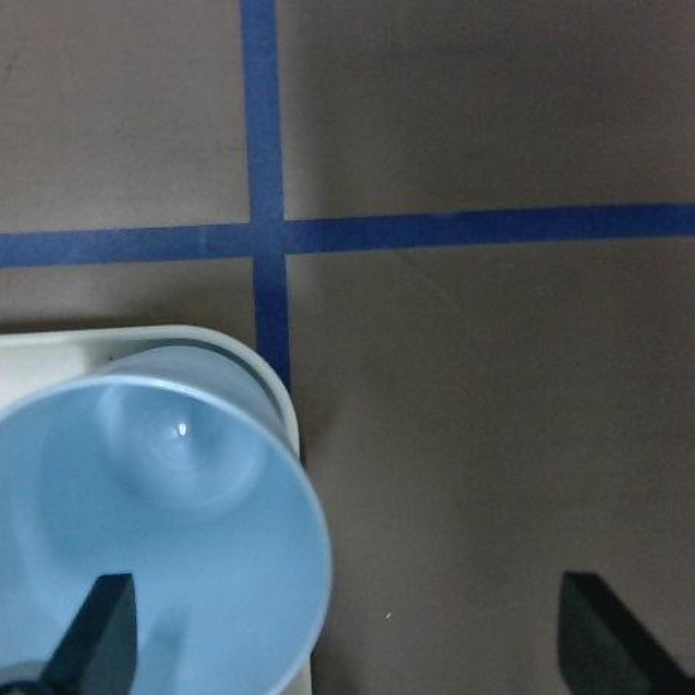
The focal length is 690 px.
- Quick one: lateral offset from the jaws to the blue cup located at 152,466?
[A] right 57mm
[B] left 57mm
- B
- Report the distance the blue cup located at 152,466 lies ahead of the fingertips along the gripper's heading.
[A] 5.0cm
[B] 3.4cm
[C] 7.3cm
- A
